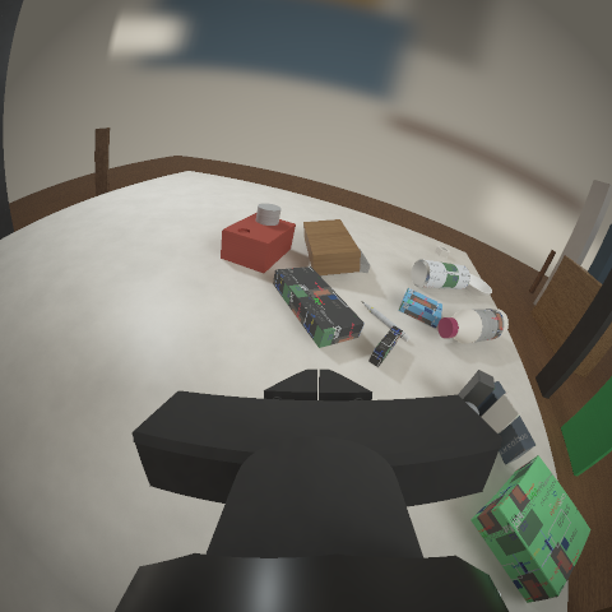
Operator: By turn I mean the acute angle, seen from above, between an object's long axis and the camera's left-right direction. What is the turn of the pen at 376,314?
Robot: 52 deg
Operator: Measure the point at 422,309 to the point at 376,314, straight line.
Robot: 8 cm
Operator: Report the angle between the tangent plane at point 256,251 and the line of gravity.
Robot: 0 deg
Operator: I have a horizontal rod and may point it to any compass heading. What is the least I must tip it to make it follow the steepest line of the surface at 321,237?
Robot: 15 deg
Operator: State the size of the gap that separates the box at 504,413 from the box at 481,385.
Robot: 1 cm
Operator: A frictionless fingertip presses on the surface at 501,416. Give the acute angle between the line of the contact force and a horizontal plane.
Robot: 0 deg
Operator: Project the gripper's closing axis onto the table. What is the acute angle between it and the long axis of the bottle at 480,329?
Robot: 18 deg
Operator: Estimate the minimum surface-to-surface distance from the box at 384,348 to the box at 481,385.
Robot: 10 cm
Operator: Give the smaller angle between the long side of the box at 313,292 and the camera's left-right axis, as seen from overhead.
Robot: 61 deg
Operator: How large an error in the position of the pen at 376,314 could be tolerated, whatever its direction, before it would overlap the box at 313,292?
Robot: 5 cm
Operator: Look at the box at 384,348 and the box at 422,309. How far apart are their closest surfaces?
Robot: 8 cm
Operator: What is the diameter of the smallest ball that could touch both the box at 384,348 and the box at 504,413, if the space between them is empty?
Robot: 13 cm
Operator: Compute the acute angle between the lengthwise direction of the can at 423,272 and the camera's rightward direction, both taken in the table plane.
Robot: 16 deg
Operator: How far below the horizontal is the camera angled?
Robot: 35 deg
